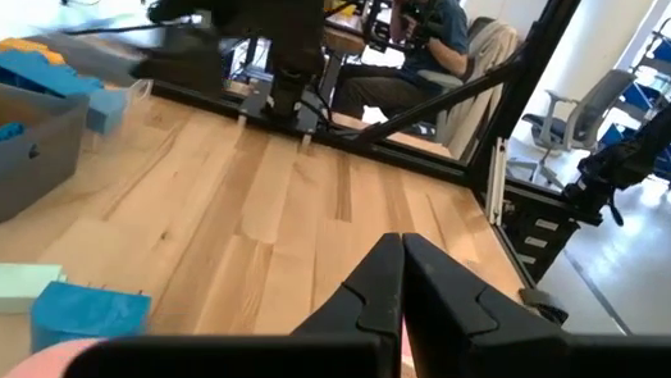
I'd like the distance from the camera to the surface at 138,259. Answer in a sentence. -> The surface at 138,259 sits about 372 millimetres away.
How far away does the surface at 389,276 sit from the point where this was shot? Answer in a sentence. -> I'd say 79 millimetres.
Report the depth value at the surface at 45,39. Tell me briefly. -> 563 millimetres or so.
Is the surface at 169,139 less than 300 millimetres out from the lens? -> No
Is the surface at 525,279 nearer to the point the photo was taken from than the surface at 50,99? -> No
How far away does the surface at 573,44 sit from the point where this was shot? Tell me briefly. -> Looks like 3390 millimetres.
